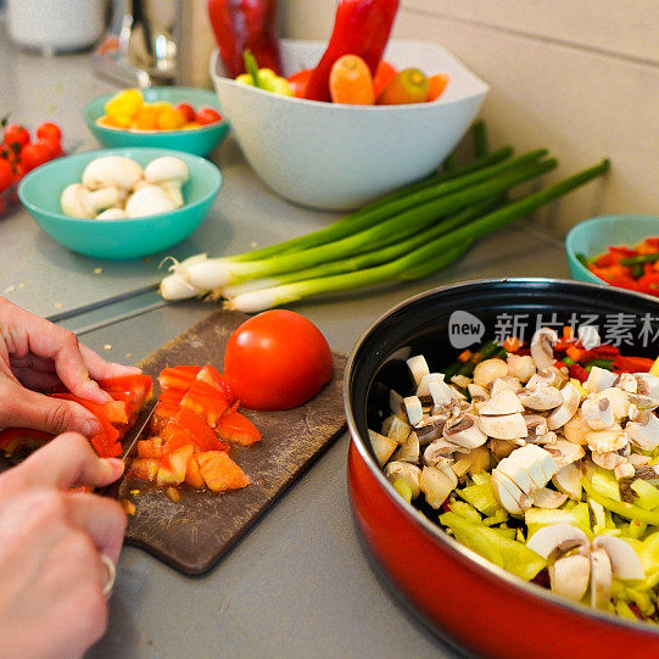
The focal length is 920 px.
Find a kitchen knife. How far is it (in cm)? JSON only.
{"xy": [129, 448], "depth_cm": 51.7}
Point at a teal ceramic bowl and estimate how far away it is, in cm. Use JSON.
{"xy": [118, 229], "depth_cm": 68.6}
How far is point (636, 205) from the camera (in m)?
0.729
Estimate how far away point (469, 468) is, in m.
0.494
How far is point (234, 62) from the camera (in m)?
0.862
